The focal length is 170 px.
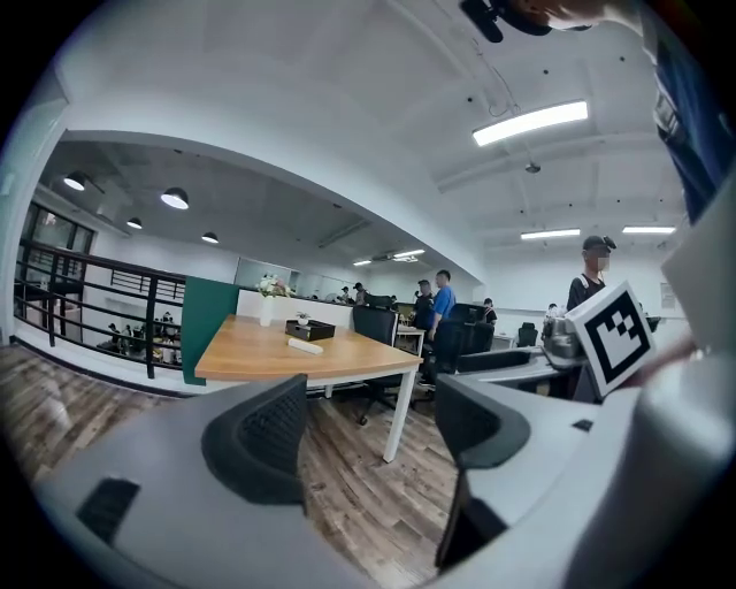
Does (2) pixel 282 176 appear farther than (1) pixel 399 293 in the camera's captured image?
No

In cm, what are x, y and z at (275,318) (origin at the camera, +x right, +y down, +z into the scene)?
(-80.9, 20.6, 135.2)

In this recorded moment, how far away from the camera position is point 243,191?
3269 millimetres

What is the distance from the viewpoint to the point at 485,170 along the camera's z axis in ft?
7.507

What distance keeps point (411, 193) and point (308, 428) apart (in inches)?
126.32

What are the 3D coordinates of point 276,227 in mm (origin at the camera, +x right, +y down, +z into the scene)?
(-3097, -2187, 5072)

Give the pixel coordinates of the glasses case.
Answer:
[305,344]

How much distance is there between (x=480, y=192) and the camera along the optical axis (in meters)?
2.860

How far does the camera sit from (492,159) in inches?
81.76

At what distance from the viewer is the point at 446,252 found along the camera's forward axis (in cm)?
314.4

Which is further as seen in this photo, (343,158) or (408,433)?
(343,158)

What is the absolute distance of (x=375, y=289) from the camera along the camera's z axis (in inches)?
249.90

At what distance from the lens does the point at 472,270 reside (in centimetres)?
394.4

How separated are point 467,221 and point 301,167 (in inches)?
156.55

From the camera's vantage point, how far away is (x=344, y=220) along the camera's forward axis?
15.071 ft

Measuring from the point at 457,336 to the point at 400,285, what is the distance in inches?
190.26

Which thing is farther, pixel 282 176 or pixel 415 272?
pixel 415 272

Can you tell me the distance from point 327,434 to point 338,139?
3011 mm
